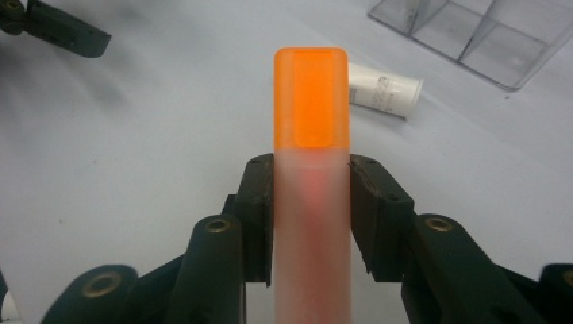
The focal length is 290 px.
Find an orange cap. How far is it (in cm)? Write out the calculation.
Pixel: (311, 69)
Opposite edges: (310, 47), (312, 147)
Span in the image = sqrt((312 - 310)^2 + (147 - 47)^2) = 100 px
Physical span: about 2.9 cm
Depth = focal length * physical span / span in the image = 290 * 2.9 / 100 = 8.4 cm
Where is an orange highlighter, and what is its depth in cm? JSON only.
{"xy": [311, 266], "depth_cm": 8.3}
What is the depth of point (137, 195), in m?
0.185
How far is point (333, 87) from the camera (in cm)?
8.6
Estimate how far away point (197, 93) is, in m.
0.219
